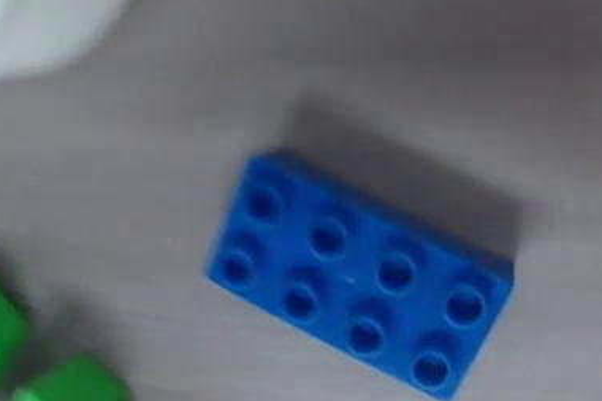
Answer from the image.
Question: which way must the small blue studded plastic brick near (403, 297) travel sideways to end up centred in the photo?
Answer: left

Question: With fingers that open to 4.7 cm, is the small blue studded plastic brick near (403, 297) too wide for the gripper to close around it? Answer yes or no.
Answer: no

